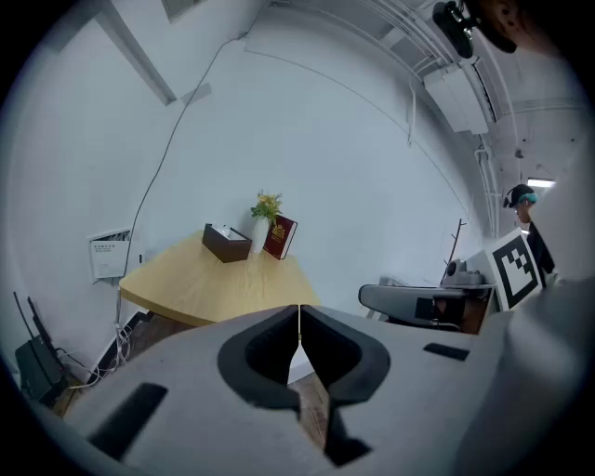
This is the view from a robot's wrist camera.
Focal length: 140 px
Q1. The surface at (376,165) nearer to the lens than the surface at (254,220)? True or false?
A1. False.

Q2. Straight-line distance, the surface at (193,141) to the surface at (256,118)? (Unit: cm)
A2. 39.7 centimetres.

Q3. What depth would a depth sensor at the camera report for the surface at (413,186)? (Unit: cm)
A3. 109.8 centimetres.

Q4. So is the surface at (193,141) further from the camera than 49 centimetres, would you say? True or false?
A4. True.

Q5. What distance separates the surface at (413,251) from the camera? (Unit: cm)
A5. 124.8 centimetres.

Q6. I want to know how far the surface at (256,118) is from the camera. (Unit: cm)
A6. 68.3 centimetres.

